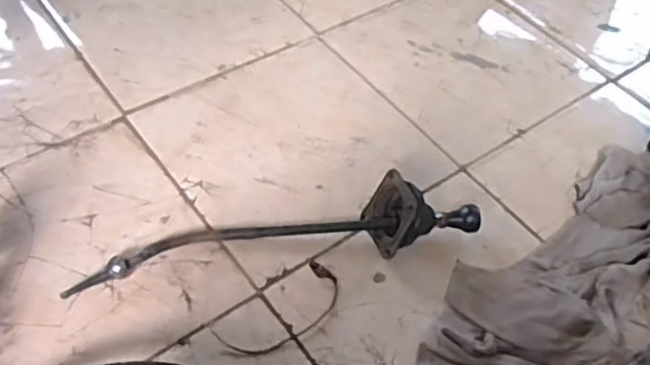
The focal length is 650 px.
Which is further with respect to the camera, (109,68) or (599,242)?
(109,68)

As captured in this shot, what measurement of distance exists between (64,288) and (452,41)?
83.1 cm

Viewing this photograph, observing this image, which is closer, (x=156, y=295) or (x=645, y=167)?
(x=156, y=295)

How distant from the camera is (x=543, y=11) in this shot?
1346mm

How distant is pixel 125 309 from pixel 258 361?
188 millimetres

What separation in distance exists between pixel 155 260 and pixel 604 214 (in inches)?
26.25

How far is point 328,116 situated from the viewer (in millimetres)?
1097

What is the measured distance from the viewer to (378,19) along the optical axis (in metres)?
1.262

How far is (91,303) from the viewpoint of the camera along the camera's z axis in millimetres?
846

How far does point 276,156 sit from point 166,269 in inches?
10.23

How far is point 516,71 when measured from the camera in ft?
4.143

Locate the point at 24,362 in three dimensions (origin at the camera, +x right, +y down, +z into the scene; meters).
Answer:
(-0.368, 0.221, 0.796)

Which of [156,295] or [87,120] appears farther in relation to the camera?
[87,120]

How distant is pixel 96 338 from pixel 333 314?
0.307 meters

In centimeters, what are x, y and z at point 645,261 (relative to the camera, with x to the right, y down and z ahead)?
(44.2, 10.9, 89.6)

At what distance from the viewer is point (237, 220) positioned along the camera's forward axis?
95.6cm

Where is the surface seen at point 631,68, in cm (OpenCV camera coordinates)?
(59.1, -22.0, 125.1)

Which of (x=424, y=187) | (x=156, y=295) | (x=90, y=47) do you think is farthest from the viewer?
(x=90, y=47)

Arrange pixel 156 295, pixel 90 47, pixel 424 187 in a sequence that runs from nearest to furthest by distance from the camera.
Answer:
1. pixel 156 295
2. pixel 424 187
3. pixel 90 47

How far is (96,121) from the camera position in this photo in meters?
1.039

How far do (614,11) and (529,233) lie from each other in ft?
2.070

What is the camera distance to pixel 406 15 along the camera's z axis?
4.180 feet

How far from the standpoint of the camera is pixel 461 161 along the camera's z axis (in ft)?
3.498
